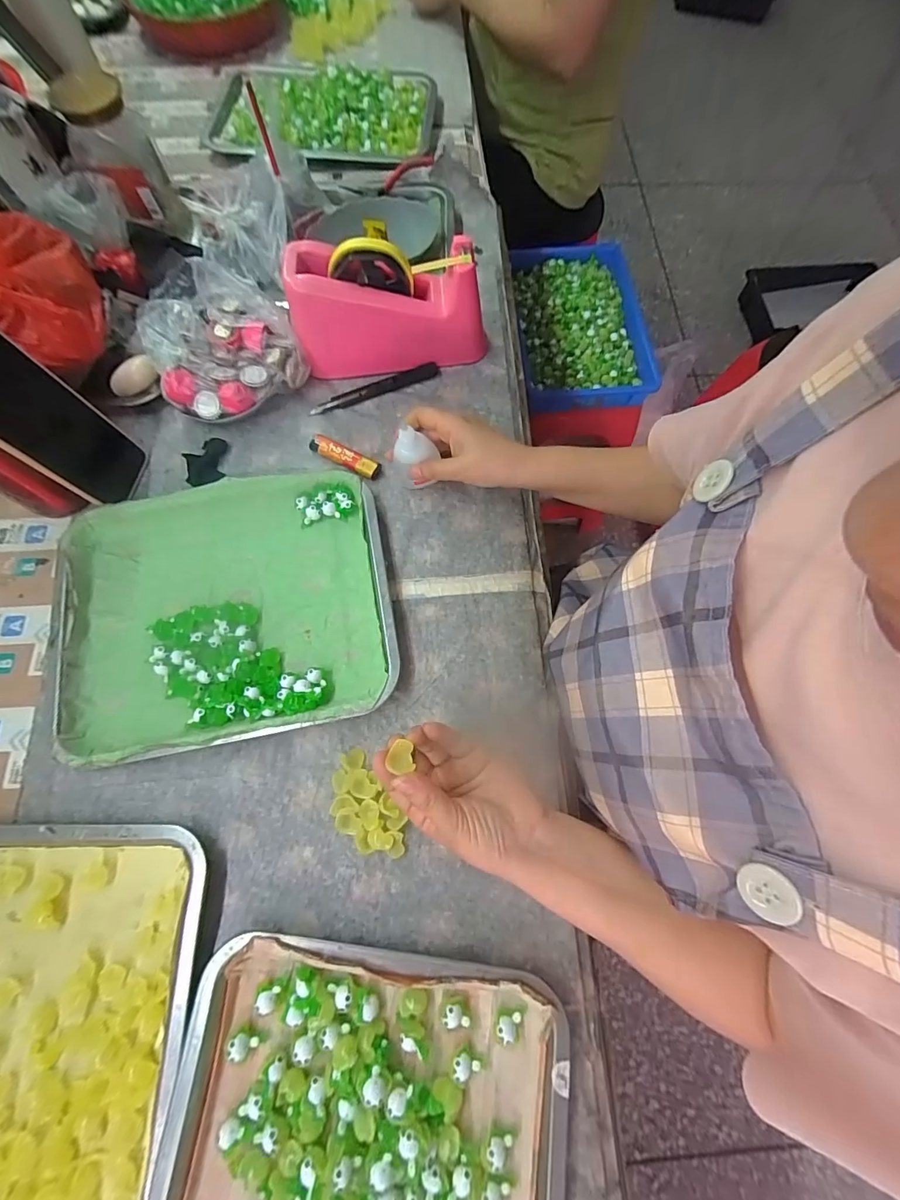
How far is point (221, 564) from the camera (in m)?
0.405
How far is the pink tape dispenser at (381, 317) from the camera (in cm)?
47.2
